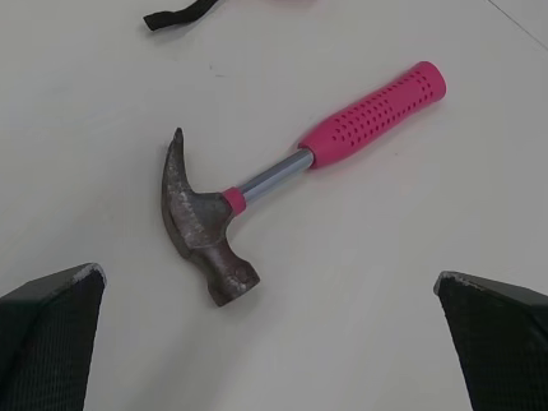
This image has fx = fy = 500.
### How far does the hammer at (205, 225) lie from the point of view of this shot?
7.8 inches.

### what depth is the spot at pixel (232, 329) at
7.9 inches.

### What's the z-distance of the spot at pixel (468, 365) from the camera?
3.6 inches.

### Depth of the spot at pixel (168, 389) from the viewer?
7.1 inches.

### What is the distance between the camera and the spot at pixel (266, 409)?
7.6 inches.

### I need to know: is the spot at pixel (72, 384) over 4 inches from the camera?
No.

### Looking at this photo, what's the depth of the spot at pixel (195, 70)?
9.4 inches.

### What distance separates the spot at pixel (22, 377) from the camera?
2.3 inches.

